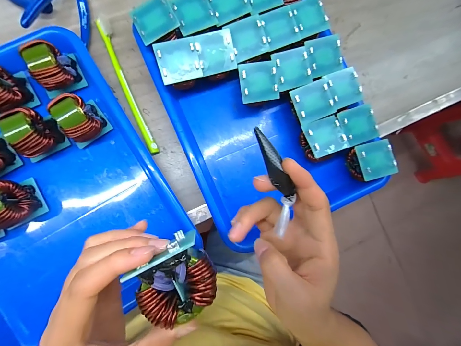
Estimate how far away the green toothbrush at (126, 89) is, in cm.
28.7
